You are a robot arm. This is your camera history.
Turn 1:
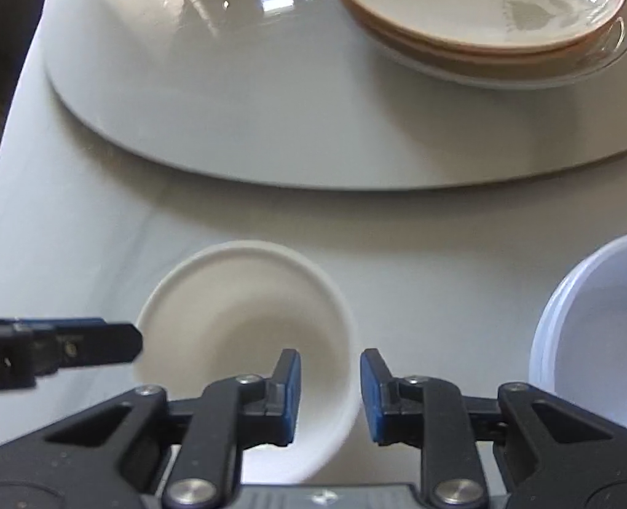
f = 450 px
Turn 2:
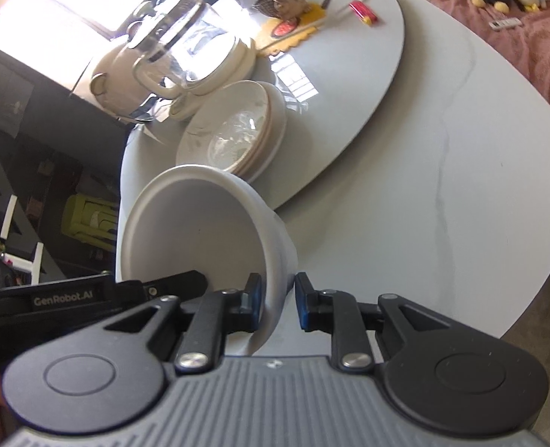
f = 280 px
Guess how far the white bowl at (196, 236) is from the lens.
17.4 cm
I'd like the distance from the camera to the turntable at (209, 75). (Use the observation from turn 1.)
29.7 cm
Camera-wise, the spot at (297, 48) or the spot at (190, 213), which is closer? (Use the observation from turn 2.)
The spot at (190, 213)
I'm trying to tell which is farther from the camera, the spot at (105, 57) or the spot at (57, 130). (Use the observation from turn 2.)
The spot at (57, 130)
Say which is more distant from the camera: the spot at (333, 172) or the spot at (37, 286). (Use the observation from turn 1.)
The spot at (37, 286)
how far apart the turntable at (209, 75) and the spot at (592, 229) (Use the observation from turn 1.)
26.7 cm
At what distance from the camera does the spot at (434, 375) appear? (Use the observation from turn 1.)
22.8 cm
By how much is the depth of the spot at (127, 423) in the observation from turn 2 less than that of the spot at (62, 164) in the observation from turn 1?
30.4 cm
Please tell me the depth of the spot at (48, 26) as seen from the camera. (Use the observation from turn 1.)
38.6 cm
